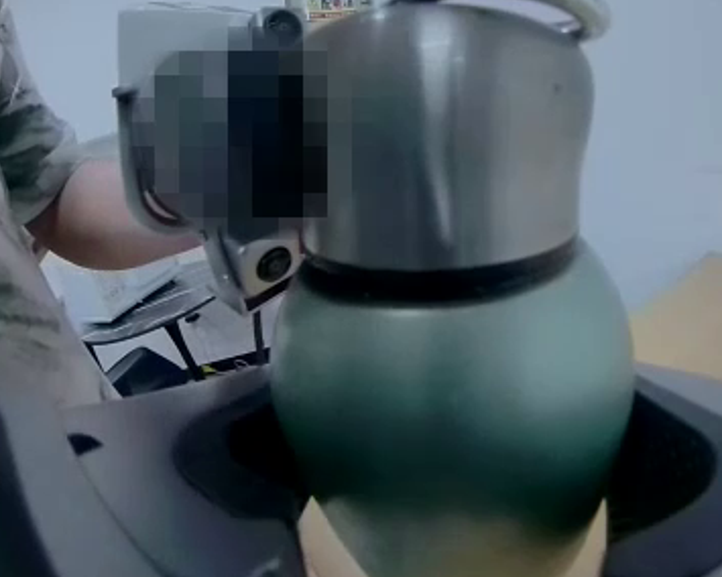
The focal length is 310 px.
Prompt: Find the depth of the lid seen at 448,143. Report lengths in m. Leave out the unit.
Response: 0.067

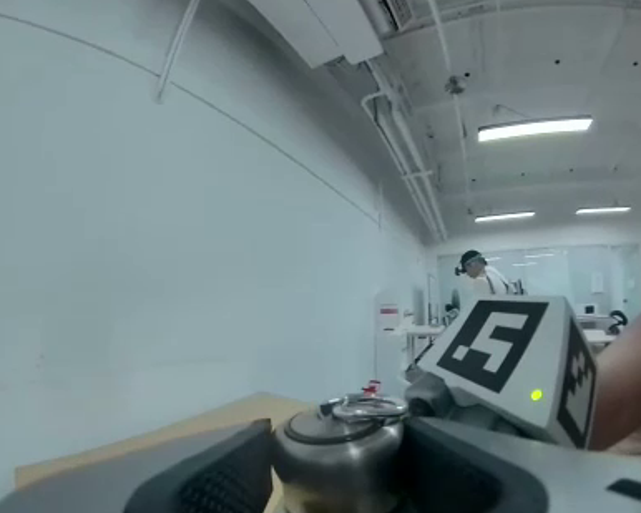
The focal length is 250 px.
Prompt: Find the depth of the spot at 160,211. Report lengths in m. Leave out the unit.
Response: 0.886

